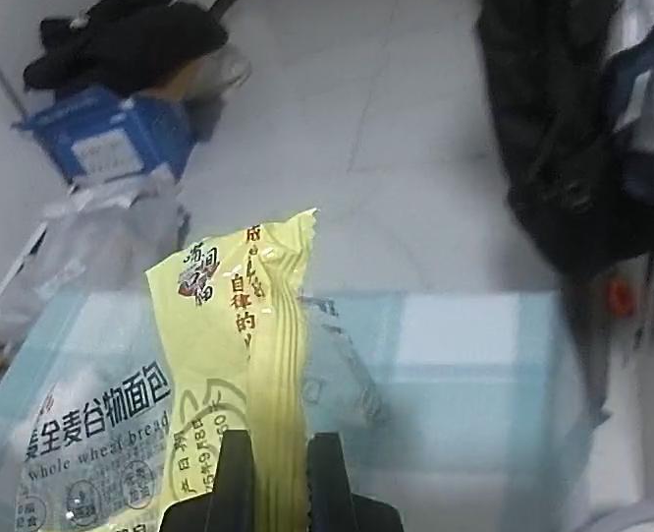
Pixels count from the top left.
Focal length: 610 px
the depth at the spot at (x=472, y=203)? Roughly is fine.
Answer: Approx. 107 cm
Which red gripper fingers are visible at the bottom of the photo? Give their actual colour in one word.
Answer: Black
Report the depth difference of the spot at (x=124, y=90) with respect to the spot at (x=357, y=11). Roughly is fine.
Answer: Approx. -67 cm
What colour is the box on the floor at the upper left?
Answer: Blue
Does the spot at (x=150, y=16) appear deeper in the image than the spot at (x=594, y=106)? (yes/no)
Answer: Yes
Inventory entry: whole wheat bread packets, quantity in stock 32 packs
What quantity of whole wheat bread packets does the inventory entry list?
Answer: 32 packs
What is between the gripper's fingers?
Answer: A yellow food wrapper
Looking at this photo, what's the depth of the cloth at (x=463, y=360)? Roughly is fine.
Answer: Approx. 35 cm
